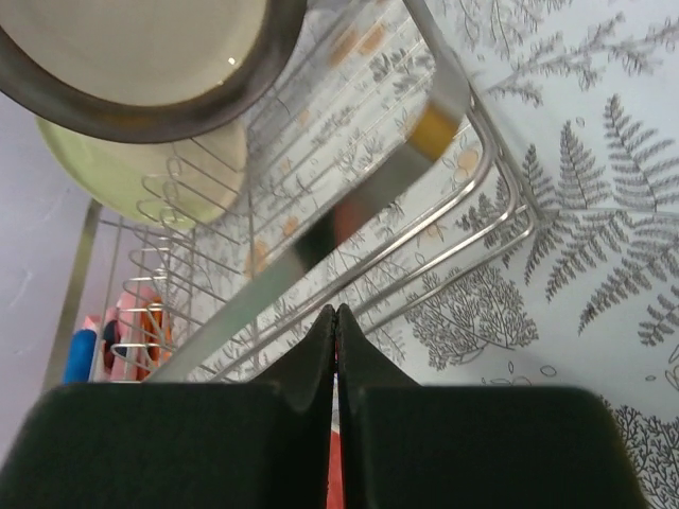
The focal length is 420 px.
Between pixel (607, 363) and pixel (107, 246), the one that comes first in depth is pixel (607, 363).
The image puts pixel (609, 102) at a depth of 18.0 cm.
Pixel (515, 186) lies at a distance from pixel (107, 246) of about 55.3 cm.
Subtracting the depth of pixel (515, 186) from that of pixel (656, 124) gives -3.7 cm.
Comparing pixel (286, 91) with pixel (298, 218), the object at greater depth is pixel (286, 91).
